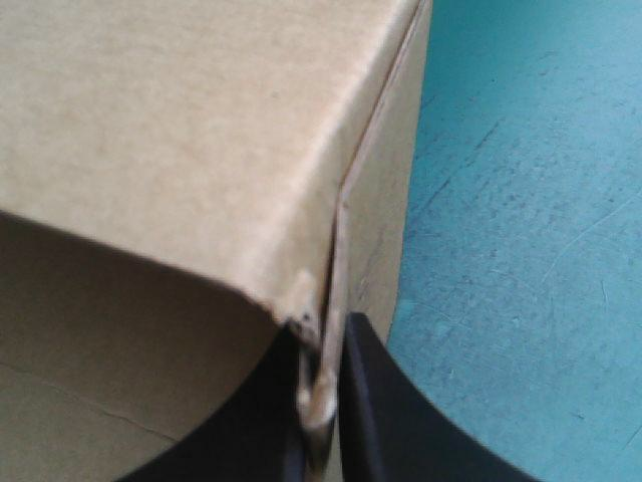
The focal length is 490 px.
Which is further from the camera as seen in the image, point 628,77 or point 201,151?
point 628,77

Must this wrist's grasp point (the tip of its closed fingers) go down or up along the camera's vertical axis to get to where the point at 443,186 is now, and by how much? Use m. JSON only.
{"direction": "up", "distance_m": 0.051}

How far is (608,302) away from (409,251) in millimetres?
100

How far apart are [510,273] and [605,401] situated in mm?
71

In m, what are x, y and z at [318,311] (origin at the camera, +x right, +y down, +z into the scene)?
(0.000, 0.018, 0.093)

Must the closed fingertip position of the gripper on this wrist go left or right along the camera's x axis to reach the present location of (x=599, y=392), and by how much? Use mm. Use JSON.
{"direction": "right", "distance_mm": 126}

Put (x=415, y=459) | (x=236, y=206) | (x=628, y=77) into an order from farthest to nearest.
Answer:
(x=628, y=77)
(x=236, y=206)
(x=415, y=459)

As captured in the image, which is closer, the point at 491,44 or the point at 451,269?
the point at 451,269

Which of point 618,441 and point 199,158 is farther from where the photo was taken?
point 618,441

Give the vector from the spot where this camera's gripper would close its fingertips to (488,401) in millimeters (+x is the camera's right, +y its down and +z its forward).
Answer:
(77, 53, 110)

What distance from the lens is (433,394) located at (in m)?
0.237

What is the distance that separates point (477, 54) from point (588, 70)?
72 millimetres

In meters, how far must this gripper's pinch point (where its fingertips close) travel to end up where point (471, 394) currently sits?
0.142

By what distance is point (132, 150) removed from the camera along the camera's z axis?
0.096 metres

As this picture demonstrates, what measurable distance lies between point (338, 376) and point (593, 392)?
0.597ft

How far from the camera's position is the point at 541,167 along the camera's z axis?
0.976ft

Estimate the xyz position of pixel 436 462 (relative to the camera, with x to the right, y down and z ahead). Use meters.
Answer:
(0.015, 0.031, 0.063)

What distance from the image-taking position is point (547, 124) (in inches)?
12.35

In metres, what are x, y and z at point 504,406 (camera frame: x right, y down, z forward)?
(0.085, 0.087, 0.230)

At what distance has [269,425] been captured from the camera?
73 millimetres

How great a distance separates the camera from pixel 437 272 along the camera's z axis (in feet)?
0.885

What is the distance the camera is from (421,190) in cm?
30.0

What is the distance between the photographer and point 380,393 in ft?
0.273

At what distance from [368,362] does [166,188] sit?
50mm

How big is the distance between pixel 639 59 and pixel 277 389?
1.169 ft

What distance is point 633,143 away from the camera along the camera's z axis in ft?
0.977

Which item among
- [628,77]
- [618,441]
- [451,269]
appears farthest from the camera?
[628,77]
